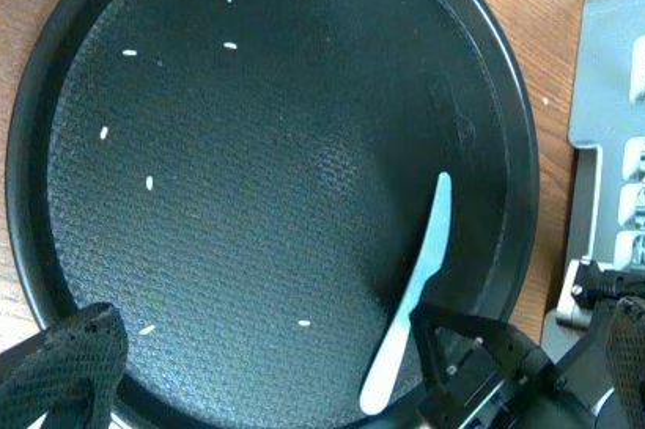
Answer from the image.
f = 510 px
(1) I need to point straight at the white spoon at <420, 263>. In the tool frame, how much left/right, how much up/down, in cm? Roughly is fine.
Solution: Right: 4 cm; down: 17 cm.
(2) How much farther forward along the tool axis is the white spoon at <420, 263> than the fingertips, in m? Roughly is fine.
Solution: 0.23 m.
